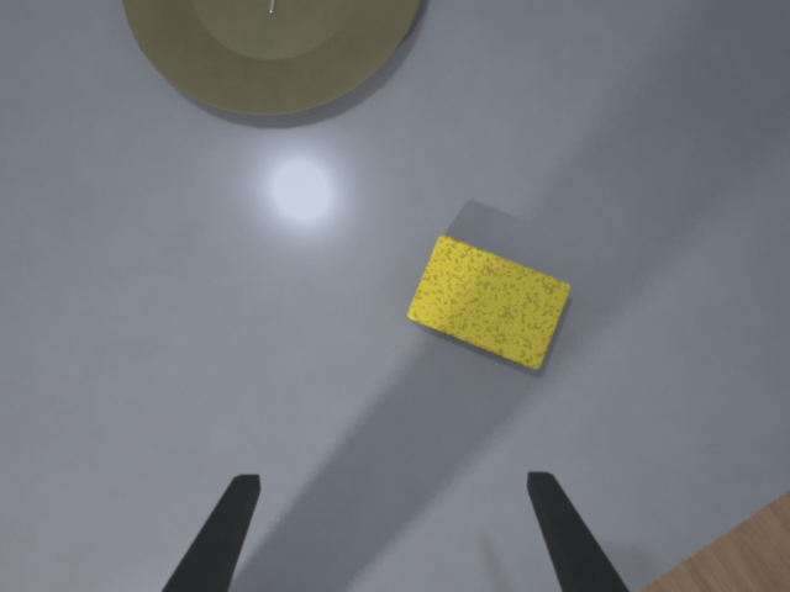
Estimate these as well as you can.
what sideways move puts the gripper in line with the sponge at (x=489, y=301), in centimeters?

About 7.5 centimeters to the right.

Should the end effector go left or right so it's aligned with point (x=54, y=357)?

Left for point (x=54, y=357).

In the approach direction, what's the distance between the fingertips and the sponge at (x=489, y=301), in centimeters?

The sponge at (x=489, y=301): 26.2 centimeters.

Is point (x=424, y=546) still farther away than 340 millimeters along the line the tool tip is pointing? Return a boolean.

false

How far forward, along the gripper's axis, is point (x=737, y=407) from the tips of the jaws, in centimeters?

Point (x=737, y=407): 24.3 centimeters.

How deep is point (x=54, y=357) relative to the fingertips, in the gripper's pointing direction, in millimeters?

287 millimeters more.

